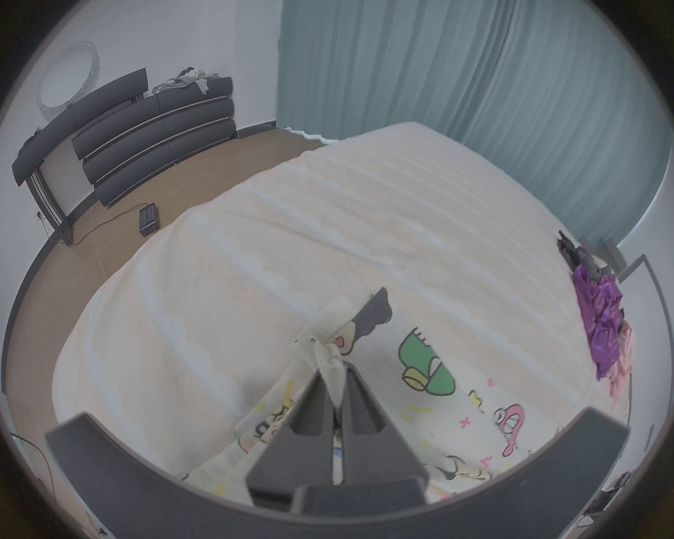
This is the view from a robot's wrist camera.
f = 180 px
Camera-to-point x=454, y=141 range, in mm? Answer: Approximately 738 millimeters.
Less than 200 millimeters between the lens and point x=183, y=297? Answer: Yep.
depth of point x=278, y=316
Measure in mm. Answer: Approximately 120 millimeters.
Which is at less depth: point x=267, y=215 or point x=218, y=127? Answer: Point x=267, y=215.
